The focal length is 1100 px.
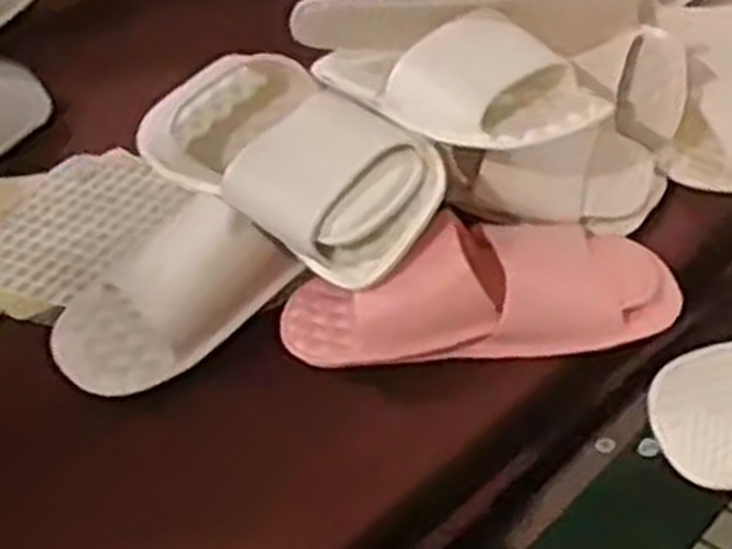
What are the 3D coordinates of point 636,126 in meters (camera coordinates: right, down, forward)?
(0.198, -0.108, 0.786)

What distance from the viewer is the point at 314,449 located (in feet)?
2.09

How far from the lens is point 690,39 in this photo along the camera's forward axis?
2.940 ft

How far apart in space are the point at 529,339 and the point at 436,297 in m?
0.06

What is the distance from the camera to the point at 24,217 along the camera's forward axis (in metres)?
0.91

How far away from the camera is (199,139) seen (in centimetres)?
78.6

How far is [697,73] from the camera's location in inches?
35.11

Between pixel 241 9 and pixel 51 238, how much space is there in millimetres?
643

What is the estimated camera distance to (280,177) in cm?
67.9

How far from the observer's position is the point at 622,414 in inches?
30.22

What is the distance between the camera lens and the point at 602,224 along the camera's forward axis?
28.85 inches

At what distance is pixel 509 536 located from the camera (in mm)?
694

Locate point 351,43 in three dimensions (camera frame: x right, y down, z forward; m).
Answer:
(-0.007, -0.161, 0.776)

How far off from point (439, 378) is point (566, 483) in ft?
0.43

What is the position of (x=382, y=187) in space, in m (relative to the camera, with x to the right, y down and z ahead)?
(0.012, -0.051, 0.653)
